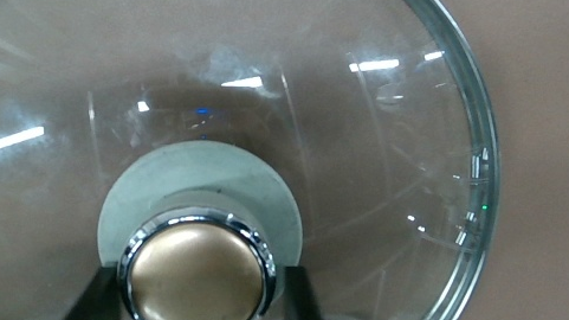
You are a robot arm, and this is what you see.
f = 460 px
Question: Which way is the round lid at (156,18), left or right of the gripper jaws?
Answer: left

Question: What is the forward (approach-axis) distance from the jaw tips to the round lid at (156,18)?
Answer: 0.018 metres

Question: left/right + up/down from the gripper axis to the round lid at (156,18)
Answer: 0.017 metres left and 0.098 metres up

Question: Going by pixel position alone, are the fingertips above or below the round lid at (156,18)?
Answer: below

